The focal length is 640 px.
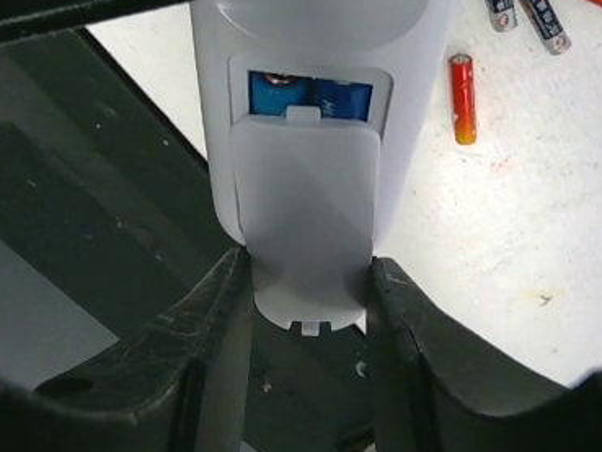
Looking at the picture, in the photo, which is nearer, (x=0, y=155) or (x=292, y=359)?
(x=0, y=155)

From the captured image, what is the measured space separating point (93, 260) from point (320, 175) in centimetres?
29.1

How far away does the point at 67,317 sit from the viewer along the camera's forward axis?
1.377 feet

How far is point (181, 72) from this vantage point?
302mm

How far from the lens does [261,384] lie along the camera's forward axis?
0.445 m

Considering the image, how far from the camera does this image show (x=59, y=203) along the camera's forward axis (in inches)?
14.13

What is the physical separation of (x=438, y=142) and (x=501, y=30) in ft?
0.217

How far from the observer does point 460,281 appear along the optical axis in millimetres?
373

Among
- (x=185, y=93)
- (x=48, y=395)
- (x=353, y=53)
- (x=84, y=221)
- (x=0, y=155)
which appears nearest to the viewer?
(x=48, y=395)

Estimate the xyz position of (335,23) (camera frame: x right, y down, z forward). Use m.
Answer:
(0.005, -0.032, 0.098)

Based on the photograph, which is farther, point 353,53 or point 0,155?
point 0,155

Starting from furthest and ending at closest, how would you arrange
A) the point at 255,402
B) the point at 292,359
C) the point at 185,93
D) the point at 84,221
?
the point at 255,402
the point at 292,359
the point at 84,221
the point at 185,93

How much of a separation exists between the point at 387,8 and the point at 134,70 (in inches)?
9.06

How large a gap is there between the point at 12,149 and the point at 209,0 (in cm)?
27.4

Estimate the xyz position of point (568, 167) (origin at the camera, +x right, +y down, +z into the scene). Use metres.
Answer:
(0.135, -0.029, 0.317)

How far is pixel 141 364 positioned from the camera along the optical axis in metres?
0.082

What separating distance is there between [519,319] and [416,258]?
8.0 cm

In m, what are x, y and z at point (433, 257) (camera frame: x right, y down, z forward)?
(0.075, 0.017, 0.363)

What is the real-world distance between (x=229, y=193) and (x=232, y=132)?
0.74 inches

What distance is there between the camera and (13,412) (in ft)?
0.121

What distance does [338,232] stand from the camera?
5.31 inches

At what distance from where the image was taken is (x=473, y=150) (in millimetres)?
316

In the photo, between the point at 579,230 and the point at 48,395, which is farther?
the point at 579,230
